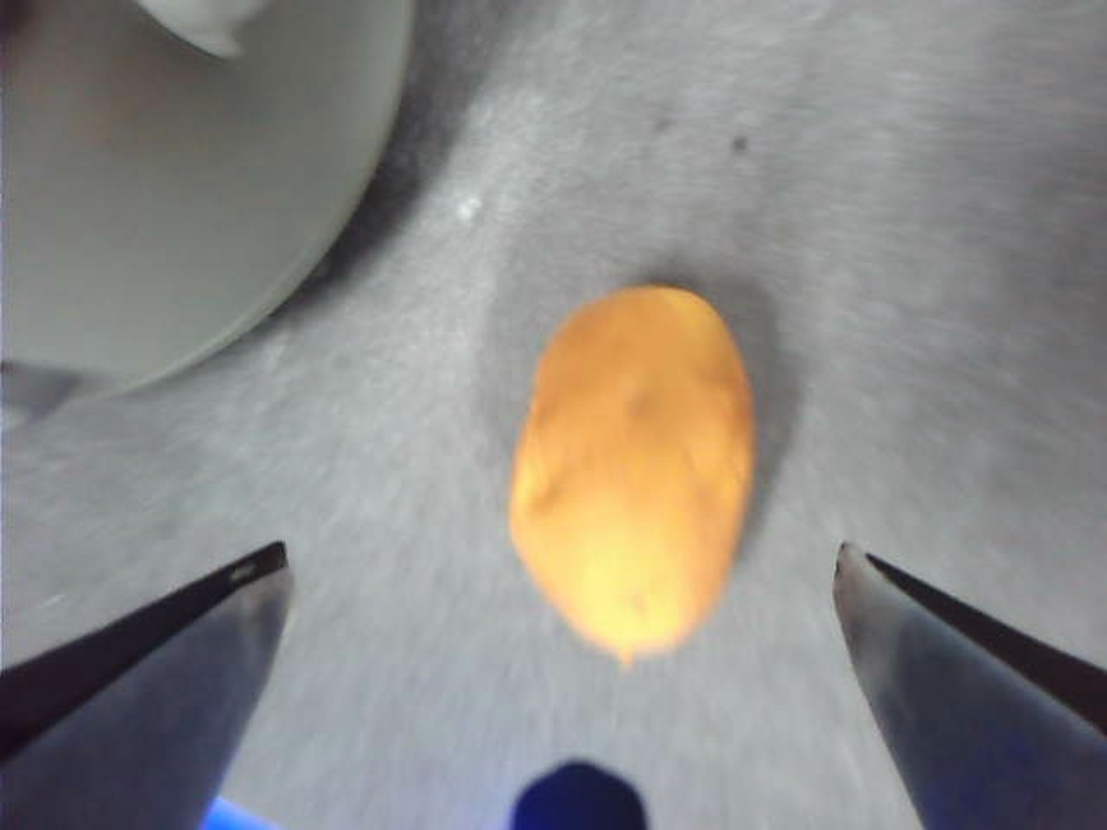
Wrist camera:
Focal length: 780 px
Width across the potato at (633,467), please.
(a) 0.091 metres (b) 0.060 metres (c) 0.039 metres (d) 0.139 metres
(b)
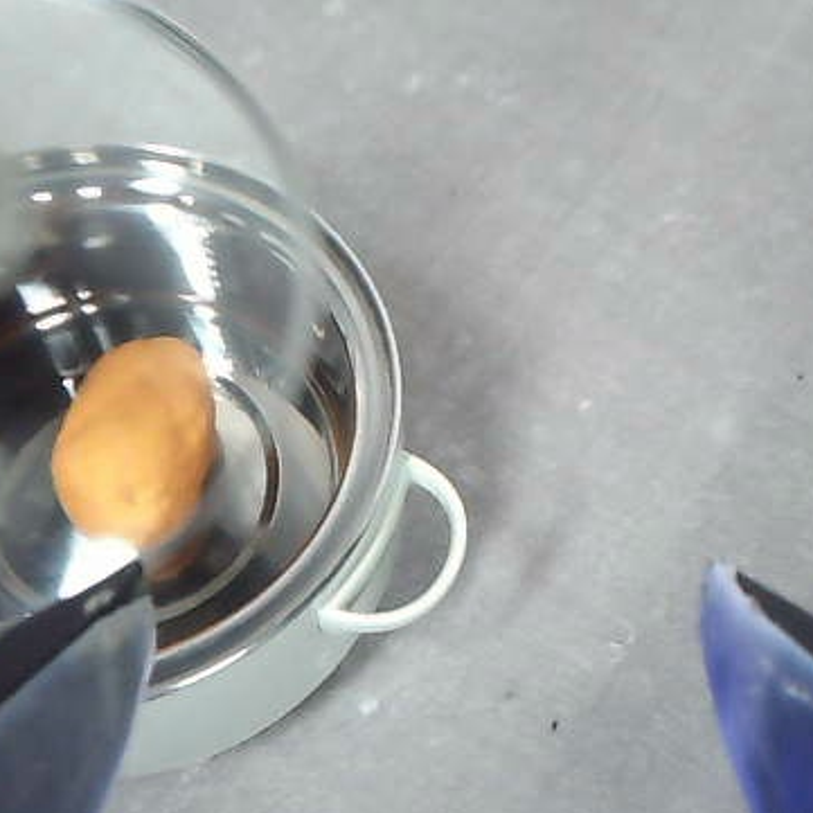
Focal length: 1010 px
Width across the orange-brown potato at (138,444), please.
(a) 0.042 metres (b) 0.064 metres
(b)
